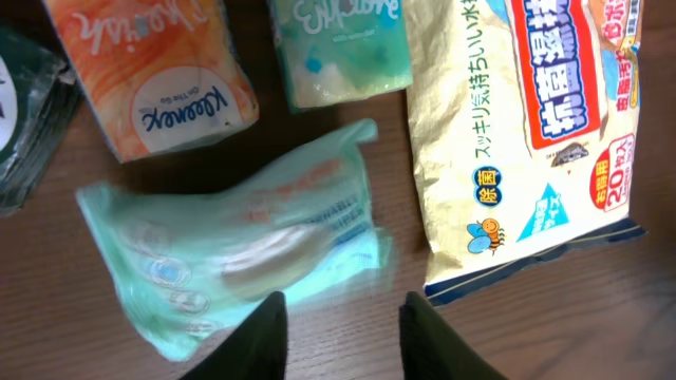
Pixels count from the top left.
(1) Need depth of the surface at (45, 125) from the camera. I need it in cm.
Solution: About 11.7 cm
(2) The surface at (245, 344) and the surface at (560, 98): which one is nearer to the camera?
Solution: The surface at (245, 344)
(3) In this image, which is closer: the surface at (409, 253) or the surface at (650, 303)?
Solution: The surface at (409, 253)
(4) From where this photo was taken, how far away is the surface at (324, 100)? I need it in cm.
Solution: About 13.4 cm
